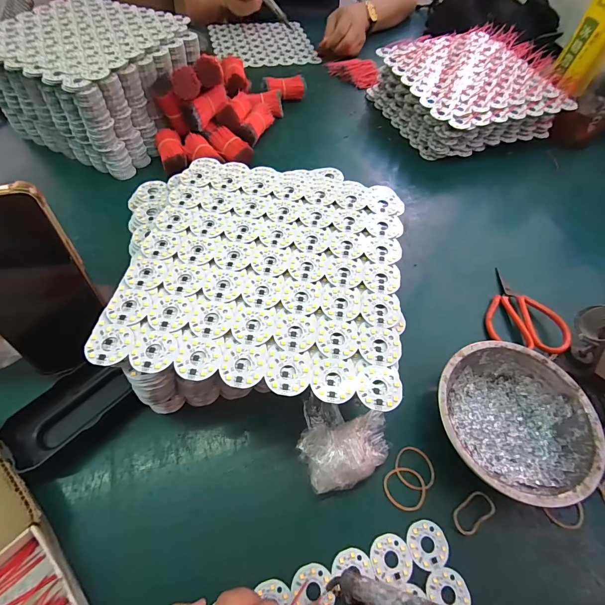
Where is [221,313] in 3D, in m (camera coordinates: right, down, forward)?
(-0.060, 0.008, 0.243)

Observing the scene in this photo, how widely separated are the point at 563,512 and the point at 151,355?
0.345 meters

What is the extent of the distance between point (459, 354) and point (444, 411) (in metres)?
0.056

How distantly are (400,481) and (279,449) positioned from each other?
10.6cm

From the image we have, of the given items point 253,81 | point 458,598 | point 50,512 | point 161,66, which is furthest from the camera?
point 253,81

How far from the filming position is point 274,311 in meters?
0.248

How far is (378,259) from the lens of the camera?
28.1 centimetres

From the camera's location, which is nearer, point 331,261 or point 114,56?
point 331,261

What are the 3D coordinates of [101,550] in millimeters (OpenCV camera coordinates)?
(-149, 184, 245)

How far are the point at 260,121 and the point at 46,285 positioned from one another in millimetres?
369

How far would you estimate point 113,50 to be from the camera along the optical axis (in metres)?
0.413

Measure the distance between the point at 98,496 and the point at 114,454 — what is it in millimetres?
31

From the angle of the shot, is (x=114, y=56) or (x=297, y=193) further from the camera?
(x=114, y=56)

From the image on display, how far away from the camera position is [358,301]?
0.843 ft

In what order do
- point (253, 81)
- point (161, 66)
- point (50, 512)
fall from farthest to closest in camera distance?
point (253, 81)
point (161, 66)
point (50, 512)

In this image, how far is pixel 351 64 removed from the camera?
2.069 ft

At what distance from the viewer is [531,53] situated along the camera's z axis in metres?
0.541

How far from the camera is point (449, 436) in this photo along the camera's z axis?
265mm

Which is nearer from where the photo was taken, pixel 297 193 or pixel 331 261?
pixel 331 261

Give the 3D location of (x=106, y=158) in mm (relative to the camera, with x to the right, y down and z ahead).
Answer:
(-261, -192, 439)

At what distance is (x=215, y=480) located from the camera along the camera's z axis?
10.73 inches

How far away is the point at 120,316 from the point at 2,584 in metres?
0.202

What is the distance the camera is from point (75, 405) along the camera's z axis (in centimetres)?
29.5
